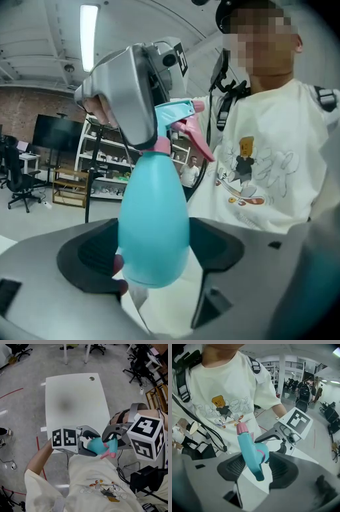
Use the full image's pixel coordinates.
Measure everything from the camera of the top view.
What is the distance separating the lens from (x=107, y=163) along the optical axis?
233.6cm

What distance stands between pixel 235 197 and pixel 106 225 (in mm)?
220

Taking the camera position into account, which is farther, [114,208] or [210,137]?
[114,208]

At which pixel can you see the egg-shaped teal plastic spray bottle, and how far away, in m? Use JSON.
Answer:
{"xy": [154, 213], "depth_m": 0.064}

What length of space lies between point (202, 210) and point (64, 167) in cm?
321.3

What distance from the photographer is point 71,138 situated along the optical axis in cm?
153.8

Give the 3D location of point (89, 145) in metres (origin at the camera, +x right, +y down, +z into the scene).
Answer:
(-2.125, -0.664, 2.106)

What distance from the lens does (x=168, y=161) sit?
0.083 m

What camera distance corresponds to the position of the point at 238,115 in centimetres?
23.0

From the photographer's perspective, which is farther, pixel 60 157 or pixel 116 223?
pixel 60 157

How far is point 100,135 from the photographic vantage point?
0.968 meters

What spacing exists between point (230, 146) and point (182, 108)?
195mm

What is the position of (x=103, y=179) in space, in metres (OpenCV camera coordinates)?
(-1.532, 0.229, 1.992)

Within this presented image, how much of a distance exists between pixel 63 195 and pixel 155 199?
2526mm

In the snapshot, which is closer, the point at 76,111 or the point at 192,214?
the point at 192,214

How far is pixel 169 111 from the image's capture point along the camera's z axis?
100 millimetres

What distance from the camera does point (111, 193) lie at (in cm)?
227.9

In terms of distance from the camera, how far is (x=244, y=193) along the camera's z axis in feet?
0.578
